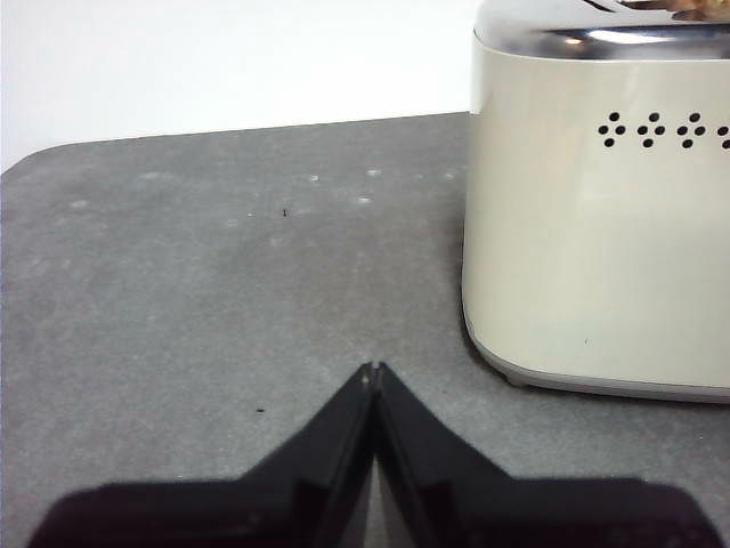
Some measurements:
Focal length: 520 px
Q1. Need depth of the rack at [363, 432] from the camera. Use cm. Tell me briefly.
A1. I can't spot any rack.

Q2. I need the actual distance from point [550, 446] to point [567, 91], not the on-screen one. Use cm. Tell me briefly.
A2. 16.0 centimetres

Q3. Find the difference in distance from the camera, point [258, 107] versus point [438, 280]. Use cm. Tell me briefly.
A3. About 32.6 centimetres.

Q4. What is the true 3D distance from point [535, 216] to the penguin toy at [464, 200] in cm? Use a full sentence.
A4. I can't tell, because I don't see any penguin toy.

Q5. toaster visible? (Y/N)
A5. Y.

